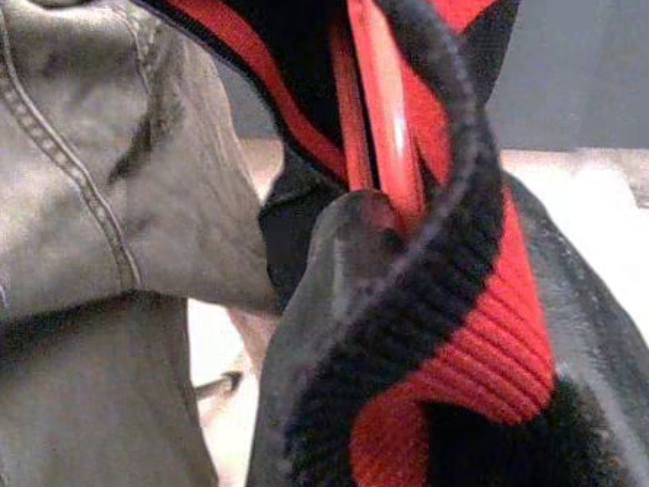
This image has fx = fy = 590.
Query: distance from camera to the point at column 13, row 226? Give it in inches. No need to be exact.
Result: 7 inches
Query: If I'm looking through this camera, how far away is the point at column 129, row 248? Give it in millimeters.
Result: 248 millimeters
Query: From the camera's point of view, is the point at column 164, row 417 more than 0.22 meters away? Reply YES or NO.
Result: YES
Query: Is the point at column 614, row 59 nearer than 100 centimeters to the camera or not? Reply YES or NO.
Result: YES
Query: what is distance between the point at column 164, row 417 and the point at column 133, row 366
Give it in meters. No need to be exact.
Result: 0.04 meters
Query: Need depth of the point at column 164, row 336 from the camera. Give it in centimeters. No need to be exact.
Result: 30 centimeters
